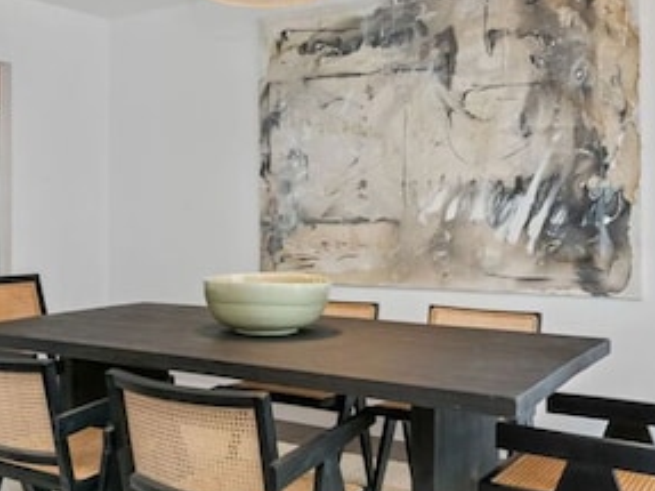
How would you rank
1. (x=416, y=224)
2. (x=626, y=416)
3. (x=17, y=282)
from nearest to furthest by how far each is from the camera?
(x=626, y=416) → (x=17, y=282) → (x=416, y=224)

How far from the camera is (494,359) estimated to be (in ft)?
7.28

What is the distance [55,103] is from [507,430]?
3521 mm

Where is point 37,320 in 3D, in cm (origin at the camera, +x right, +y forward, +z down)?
(-106, 287, 27)

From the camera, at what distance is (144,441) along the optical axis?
1836 millimetres

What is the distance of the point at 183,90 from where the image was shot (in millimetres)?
4739

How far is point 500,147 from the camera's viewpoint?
149 inches

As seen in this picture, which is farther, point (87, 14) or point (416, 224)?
point (87, 14)

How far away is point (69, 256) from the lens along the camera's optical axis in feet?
15.8

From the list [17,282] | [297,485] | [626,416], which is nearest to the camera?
[297,485]

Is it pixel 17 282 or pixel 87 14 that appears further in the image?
pixel 87 14

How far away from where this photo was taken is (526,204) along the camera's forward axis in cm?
373

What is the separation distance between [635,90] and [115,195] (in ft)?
9.99

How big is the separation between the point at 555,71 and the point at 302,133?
4.33ft

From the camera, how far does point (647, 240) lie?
3.53m

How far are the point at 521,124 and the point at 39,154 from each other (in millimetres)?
2701

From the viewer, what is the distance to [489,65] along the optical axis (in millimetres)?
3802

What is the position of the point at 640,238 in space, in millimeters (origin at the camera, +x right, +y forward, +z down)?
(1289, 3524, -29)

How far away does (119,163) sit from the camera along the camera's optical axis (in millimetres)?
5012

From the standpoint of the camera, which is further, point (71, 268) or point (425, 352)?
point (71, 268)

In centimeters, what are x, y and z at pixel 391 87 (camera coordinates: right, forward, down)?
(31, 406, -78)

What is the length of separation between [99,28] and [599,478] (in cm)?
412

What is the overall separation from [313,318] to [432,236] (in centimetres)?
150
